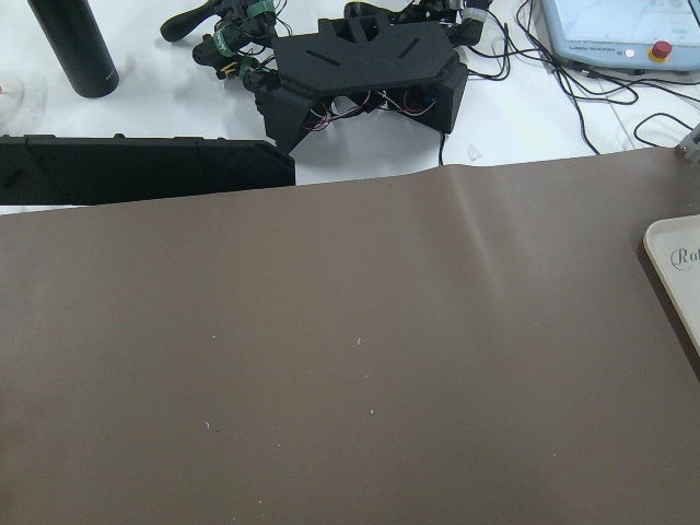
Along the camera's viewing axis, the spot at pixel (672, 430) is 0.497 m out.
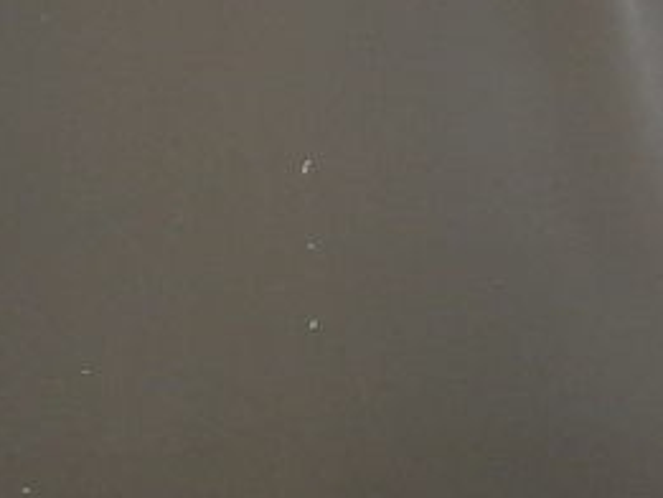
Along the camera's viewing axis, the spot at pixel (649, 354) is 0.496 m out.
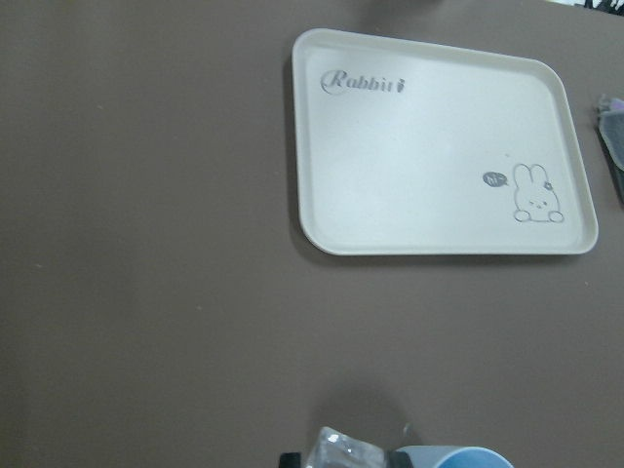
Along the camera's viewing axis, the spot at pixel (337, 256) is 0.376 m out.
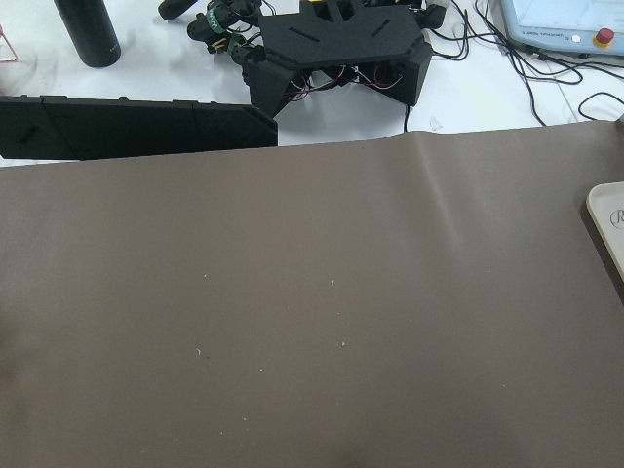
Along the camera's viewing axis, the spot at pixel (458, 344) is 0.502 m out.
